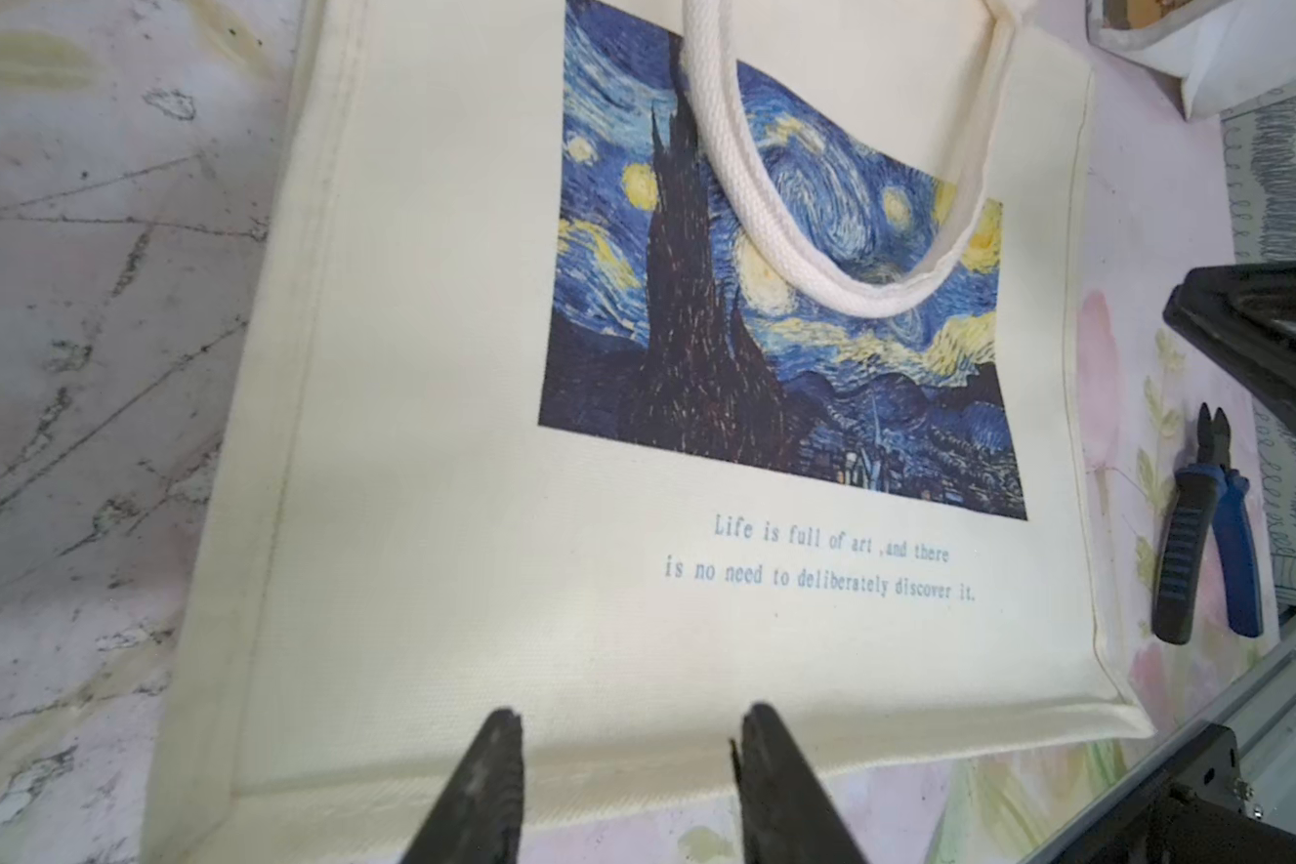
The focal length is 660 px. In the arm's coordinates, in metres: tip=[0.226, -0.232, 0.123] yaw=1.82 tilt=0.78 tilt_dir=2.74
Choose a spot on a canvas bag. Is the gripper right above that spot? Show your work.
Canvas bag: pixel (551, 518)
Where the gripper would land: (436, 603)
Offset right in the image: about 0.024 m
Offset up in the image: about 0.024 m
Image right, in the arm's axes = (cos(yaw), sin(yaw)) = (cos(1.82), sin(1.82)) = (-0.247, 0.969)
Image up, in the arm's axes = (-sin(yaw), cos(yaw)) = (-0.969, -0.247)
Move = offset right * image right + offset up * image up = 0.024 * (-0.247, 0.969) + 0.024 * (-0.969, -0.247) = (-0.029, 0.017) m
Goal = tip + move = (0.226, -0.232) + (-0.029, 0.017) = (0.197, -0.215) m
Length of the move = sqrt((-0.029)^2 + 0.017^2) = 0.034 m
Lined up (within 0.02 m)? 0.034 >= 0.02, so no
